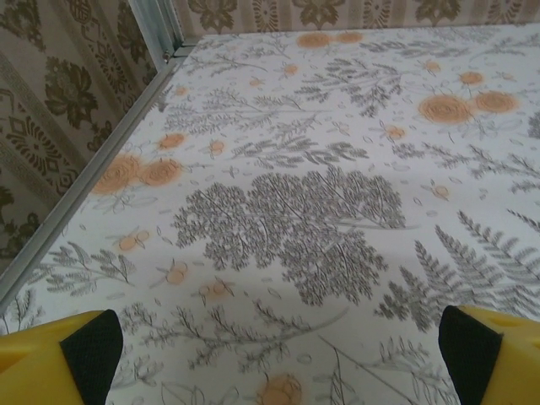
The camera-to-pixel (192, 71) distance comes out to 37 cm.
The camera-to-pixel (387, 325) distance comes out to 17 cm.
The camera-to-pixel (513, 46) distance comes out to 32 cm.
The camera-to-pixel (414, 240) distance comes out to 20 cm.
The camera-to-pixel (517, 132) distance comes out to 25 cm.
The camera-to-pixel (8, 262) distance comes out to 29 cm.
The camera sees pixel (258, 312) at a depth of 18 cm.
